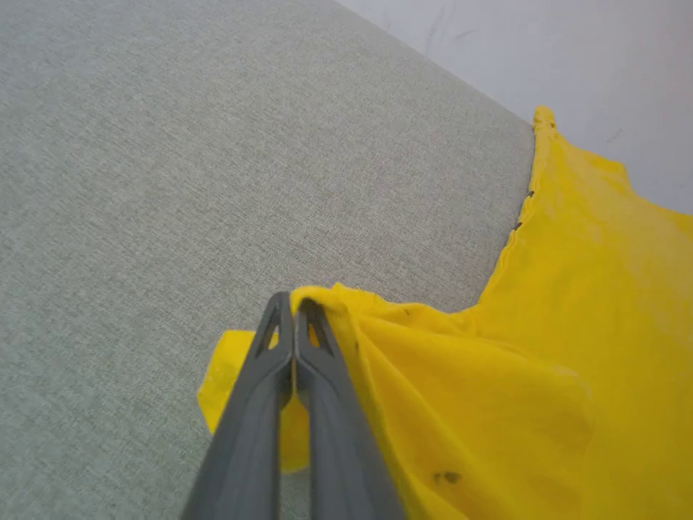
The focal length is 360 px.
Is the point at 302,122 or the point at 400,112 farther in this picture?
the point at 400,112

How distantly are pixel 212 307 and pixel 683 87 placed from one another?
553 mm

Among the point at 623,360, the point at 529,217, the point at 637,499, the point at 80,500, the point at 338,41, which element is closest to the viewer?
the point at 80,500

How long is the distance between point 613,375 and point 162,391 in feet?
0.688

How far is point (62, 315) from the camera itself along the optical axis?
0.401 feet

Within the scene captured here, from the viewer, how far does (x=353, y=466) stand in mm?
57

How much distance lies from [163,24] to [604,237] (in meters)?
0.322

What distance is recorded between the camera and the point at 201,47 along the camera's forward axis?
0.221 m

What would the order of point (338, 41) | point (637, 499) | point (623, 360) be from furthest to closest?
point (338, 41)
point (623, 360)
point (637, 499)

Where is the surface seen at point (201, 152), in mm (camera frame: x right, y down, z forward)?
(-74, -55, 173)

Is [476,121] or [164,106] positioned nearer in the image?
[164,106]

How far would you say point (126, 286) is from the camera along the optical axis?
0.133 metres

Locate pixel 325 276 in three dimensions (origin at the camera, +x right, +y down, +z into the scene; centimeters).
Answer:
(-0.9, 0.7, 16.3)

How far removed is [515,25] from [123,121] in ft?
1.544

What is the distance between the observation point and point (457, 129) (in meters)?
0.273

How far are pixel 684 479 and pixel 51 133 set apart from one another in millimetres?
335

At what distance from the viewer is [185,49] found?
0.705 feet

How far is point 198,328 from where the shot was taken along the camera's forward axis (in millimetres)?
136

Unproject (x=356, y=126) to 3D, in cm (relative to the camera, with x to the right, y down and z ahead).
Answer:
(0.7, -8.5, 22.7)

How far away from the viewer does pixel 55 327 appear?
12.0 cm

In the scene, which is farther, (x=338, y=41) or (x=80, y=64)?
(x=338, y=41)

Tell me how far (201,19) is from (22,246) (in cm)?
20.6

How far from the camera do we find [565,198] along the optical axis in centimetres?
25.2
